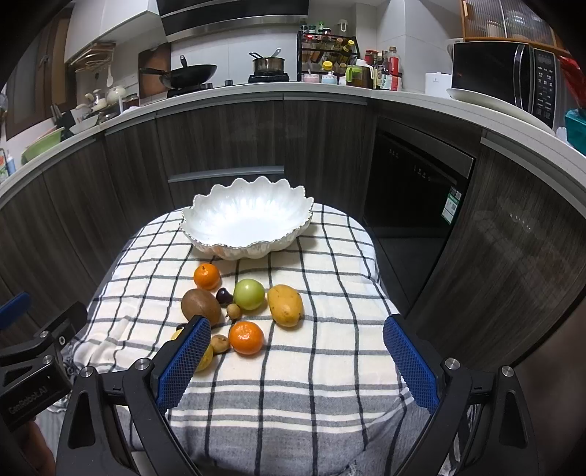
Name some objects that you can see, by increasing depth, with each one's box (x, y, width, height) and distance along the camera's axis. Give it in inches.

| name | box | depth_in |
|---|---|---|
| orange tangerine | [229, 321, 35, 34] | 10.6 |
| small brown longan | [211, 334, 19, 20] | 10.7 |
| brown kiwi | [181, 289, 41, 37] | 11.5 |
| yellow mango | [267, 285, 36, 42] | 12.2 |
| small brown longan | [227, 304, 15, 17] | 12.6 |
| green apple | [233, 279, 32, 31] | 12.6 |
| dark purple grape | [216, 287, 17, 19] | 13.3 |
| orange tangerine | [193, 263, 28, 27] | 14.0 |
| white scalloped bowl | [180, 176, 134, 84] | 21.4 |
| black frying pan | [140, 55, 77, 34] | 30.5 |
| metal saucepan | [249, 49, 36, 26] | 32.9 |

